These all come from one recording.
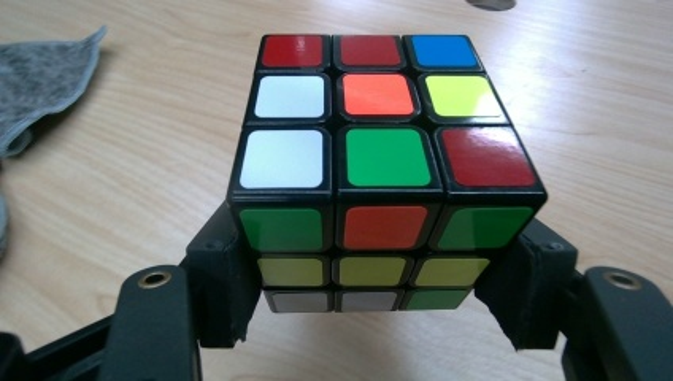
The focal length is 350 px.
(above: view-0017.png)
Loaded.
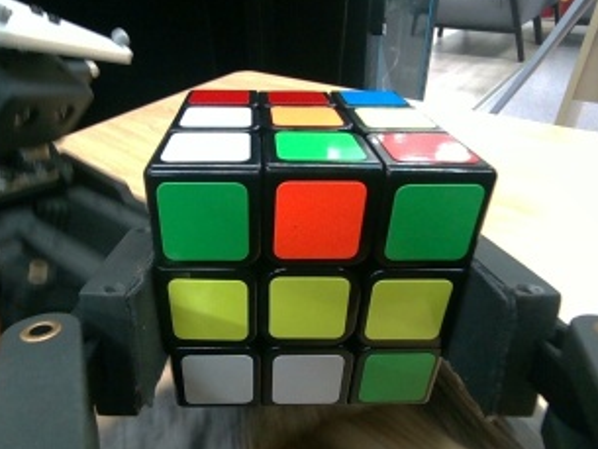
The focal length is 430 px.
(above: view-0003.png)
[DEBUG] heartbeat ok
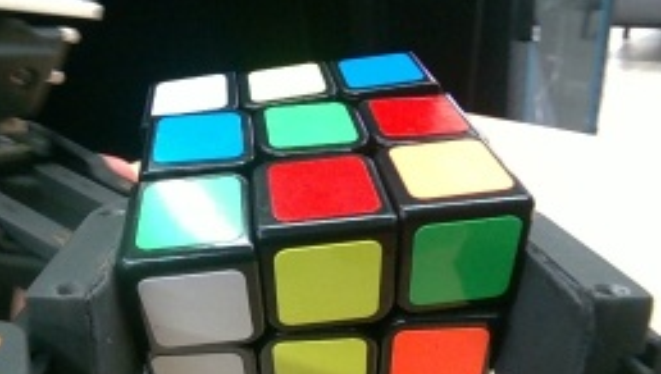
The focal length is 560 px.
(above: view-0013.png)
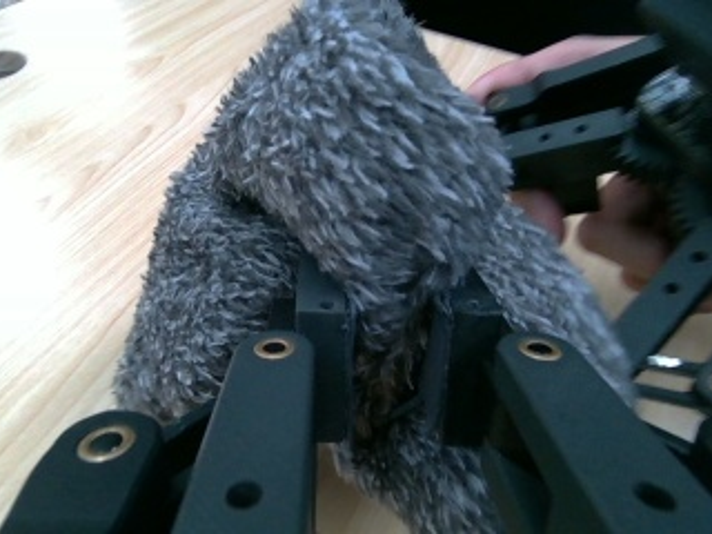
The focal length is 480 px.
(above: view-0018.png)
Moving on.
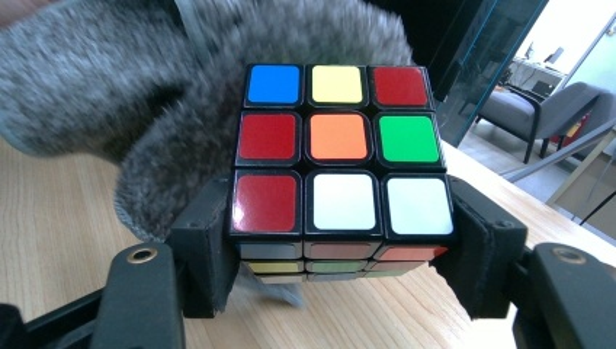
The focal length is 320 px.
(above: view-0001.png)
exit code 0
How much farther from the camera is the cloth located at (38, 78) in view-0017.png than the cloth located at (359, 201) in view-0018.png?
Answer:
15.8 centimeters
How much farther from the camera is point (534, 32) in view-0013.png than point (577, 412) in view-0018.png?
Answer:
141.2 centimeters
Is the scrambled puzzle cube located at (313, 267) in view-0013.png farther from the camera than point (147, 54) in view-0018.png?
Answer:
nope
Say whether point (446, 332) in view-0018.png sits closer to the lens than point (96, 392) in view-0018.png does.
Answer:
yep
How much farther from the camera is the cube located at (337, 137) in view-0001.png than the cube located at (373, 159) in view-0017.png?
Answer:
2.3 centimeters
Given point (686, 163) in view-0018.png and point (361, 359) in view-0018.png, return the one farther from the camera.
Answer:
point (686, 163) in view-0018.png
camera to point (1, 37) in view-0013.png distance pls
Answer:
16.6 centimeters
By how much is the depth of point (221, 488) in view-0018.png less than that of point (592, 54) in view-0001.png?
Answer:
340.9 centimeters
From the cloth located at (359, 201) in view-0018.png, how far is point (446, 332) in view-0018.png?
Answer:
2.7 centimeters
